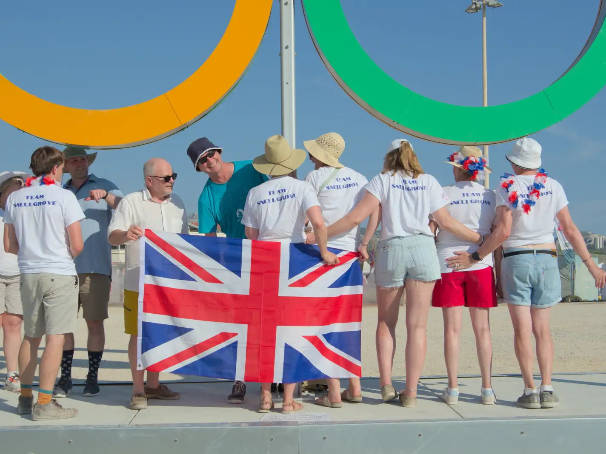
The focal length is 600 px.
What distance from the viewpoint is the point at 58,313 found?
408cm

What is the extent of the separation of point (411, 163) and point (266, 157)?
1055 mm

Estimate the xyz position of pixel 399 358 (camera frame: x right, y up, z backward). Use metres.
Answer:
(1.34, -1.83, -8.38)

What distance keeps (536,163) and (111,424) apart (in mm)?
3485

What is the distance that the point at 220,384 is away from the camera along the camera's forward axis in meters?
5.35

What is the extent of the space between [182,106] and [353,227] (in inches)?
68.2

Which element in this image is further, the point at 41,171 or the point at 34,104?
the point at 34,104

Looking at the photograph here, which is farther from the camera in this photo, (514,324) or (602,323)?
(602,323)

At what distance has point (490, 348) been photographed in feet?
14.8

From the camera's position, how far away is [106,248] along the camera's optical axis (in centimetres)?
495

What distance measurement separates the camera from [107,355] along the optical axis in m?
8.10

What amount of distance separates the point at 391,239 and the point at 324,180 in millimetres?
683

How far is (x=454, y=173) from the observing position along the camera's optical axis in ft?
15.4

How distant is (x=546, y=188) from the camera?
14.4 feet

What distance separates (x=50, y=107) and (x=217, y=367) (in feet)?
8.36

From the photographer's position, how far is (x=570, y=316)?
1448 centimetres

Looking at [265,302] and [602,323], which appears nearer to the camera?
[265,302]

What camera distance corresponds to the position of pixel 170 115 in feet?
16.1

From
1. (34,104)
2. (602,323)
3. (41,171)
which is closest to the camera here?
(41,171)

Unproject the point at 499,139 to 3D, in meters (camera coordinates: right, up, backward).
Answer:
(1.63, 0.73, -5.03)

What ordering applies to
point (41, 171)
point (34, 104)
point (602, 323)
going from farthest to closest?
point (602, 323) → point (34, 104) → point (41, 171)

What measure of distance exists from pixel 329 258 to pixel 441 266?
86 centimetres

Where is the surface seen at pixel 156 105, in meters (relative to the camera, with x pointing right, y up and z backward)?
(-1.20, 1.00, -4.94)
